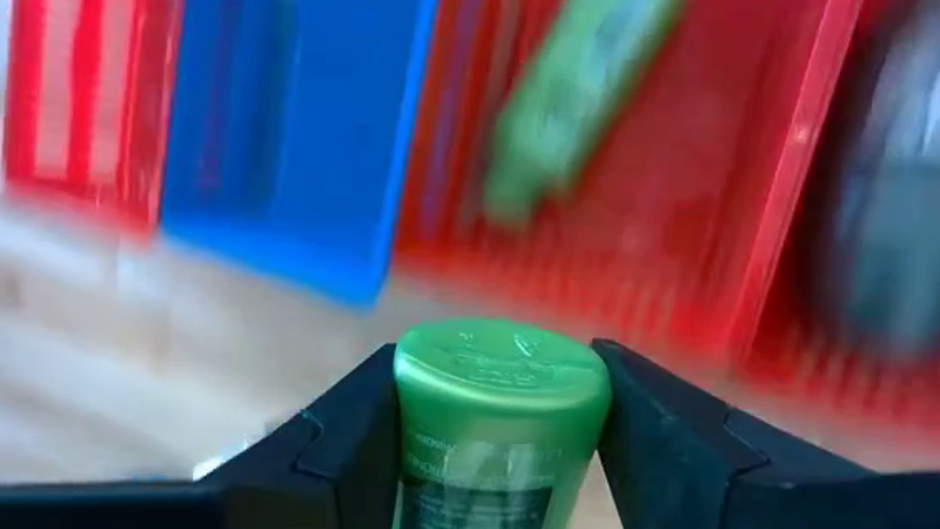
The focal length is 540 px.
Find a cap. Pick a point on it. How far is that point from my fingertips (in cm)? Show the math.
Where the fingertips would meet: at (509, 374), depth ~ 10.9 cm
Cap: at (499, 375), depth ~ 8.3 cm
Ahead = object depth - fingertip depth = 8.3 - 10.9 = -2.6 cm
Right of the fingertips ~ -0.4 cm
Down from the fingertips ~ -0.4 cm
Distance = sqrt(ahead**2 + right**2 + down**2) = sqrt((-2.6)**2 + (-0.4)**2 + (-0.4)**2) = 2.7 cm
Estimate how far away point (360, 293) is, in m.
0.19
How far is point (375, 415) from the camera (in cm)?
7.5
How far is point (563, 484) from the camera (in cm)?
8.6
